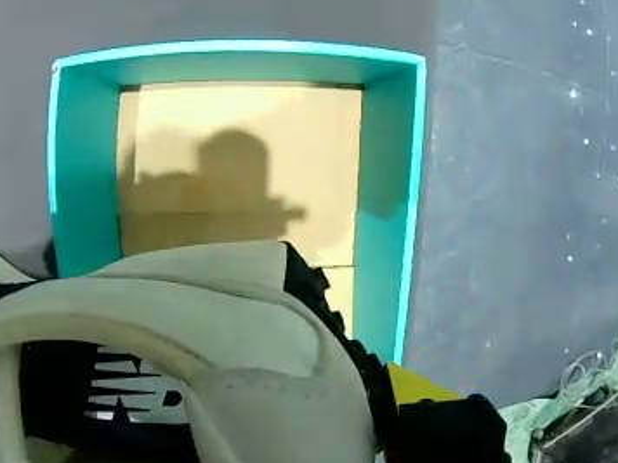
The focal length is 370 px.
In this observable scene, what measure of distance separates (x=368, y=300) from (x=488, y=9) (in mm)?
531

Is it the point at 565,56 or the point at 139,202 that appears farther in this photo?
the point at 565,56

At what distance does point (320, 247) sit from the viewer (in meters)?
0.42

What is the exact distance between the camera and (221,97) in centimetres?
36.9

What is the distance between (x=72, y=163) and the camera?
0.27 m

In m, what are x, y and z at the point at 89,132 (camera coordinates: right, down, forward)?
(-0.210, -0.092, 0.295)

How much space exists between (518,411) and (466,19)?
1.90m

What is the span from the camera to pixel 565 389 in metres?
1.54

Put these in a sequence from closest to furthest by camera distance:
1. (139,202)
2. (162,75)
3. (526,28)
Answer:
(162,75) < (139,202) < (526,28)

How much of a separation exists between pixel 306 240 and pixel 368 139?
13.2 cm

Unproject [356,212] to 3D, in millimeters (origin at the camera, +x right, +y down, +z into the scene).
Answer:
(54, -22, 413)

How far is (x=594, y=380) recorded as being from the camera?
1580 mm

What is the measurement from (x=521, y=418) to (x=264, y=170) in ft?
6.64

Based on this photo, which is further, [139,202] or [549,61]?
[549,61]

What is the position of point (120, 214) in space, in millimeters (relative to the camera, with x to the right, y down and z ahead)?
(-218, -20, 386)

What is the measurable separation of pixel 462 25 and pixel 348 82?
33.1cm

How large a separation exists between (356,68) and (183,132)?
0.641 ft

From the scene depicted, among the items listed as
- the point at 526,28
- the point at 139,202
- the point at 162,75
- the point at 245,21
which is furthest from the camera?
the point at 526,28

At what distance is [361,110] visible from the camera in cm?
38.7

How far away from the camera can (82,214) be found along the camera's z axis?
11.66 inches

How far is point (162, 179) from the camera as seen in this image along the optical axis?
1.257ft

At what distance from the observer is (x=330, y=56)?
0.838 ft

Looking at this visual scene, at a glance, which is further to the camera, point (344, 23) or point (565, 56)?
point (565, 56)
